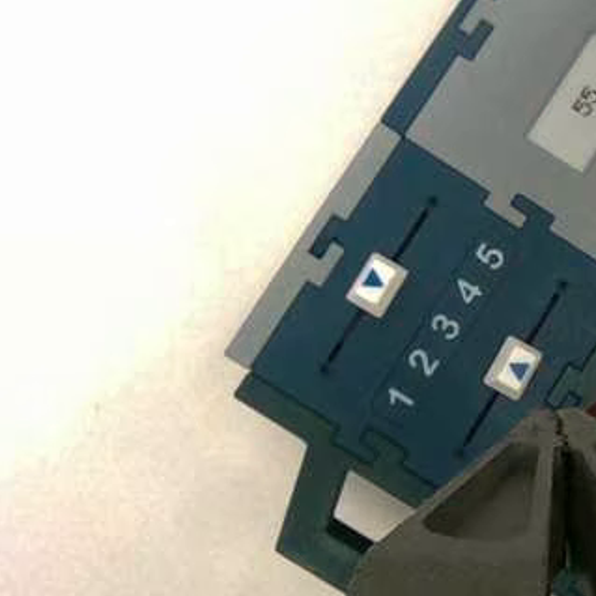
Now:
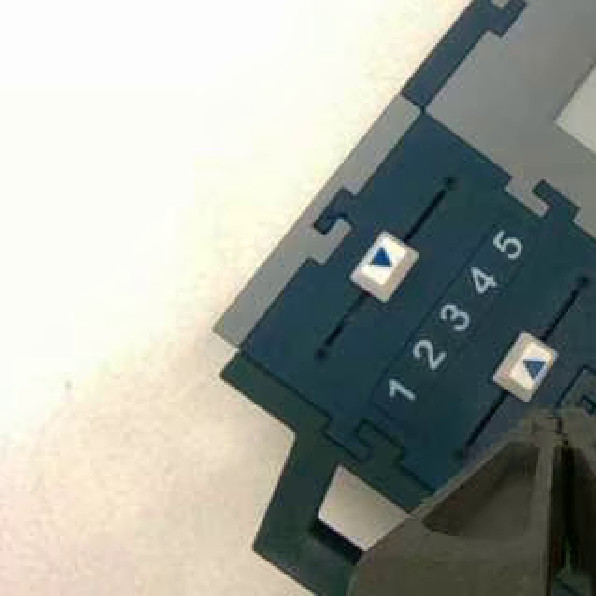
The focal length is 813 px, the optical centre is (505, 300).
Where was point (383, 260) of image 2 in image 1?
[375, 280]
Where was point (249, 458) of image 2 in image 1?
[267, 465]
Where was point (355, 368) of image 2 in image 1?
[357, 381]
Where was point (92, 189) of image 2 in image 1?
[103, 223]
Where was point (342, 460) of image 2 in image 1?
[352, 465]
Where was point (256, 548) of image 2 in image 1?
[279, 548]
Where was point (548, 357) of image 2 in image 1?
[533, 359]
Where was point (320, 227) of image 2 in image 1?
[315, 251]
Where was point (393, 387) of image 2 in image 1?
[392, 395]
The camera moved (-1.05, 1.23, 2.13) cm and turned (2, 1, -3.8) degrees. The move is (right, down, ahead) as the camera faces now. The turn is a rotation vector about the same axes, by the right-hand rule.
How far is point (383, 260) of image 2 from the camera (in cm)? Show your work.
Match in image 1: (375, 280)
Lens distortion: small
With the camera's turn undone = (375, 280) rotated by (-2, -1, 3.8) degrees = (361, 299)
Parallax in y = 299 − 260 = 39 px
Pixels from centre = 299 − 300 = -1 px
Depth = (focal length × move down − pixels from centre × move ahead) / parallax = (813 × 1.23 − (-1) × 2.13) / 39 = (999.99 − (-2.13)) / 39 = 1002.12 / 39 = 25.7 cm
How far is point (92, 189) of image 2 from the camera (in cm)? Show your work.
Match in image 1: (103, 223)
Lens distortion: small
With the camera's turn undone = (103, 223) rotated by (-2, -1, 3.8) degrees = (92, 224)
Parallax in y = 224 − 189 = 35 px
Pixels from centre = 224 − 300 = -76 px
Depth = (focal length × move down − pixels from centre × move ahead) / parallax = (813 × 1.23 − (-76) × 2.13) / 35 = (999.99 − (-161.88)) / 35 = 1161.87 / 35 = 33.2 cm
